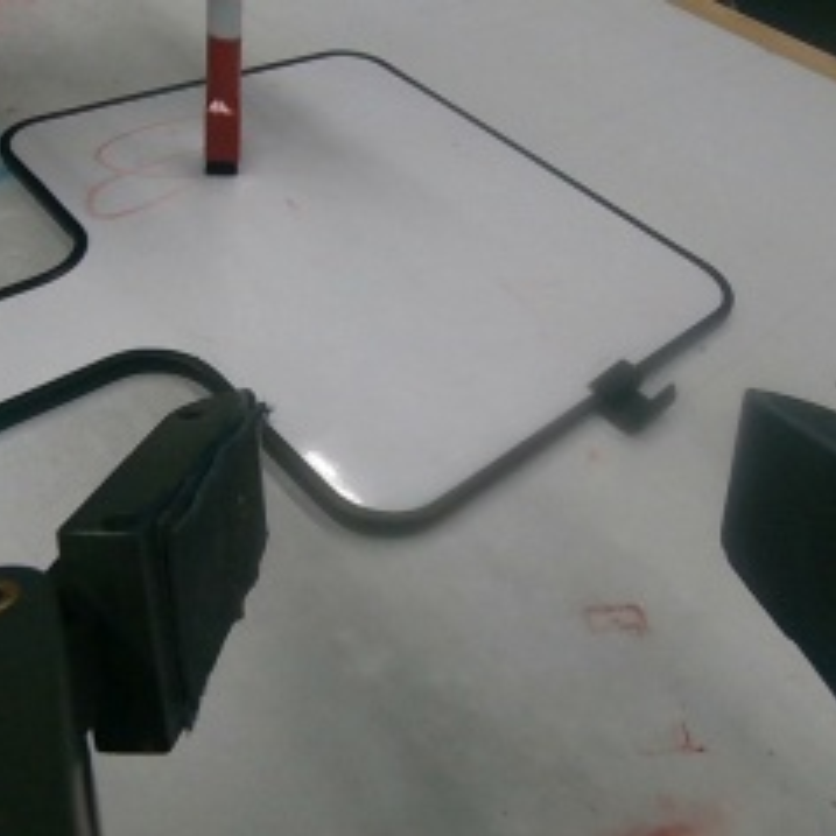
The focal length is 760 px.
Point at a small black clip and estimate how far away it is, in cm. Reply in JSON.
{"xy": [631, 411], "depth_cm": 20.7}
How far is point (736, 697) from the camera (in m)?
0.157
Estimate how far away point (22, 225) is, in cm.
22.5
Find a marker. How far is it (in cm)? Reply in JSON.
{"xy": [229, 127], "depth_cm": 24.1}
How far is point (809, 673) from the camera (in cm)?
16.3
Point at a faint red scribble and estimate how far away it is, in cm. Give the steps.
Pixel: (152, 176)
Edge pixels: (94, 184), (187, 153)
Size in pixels = √((187 - 94)² + (184 - 153)²) = 98 px
Real size ≈ 3.3 cm
Distance from the camera = focal length · real size / size in pixels = 760 · 3.3 / 98 = 25.6 cm
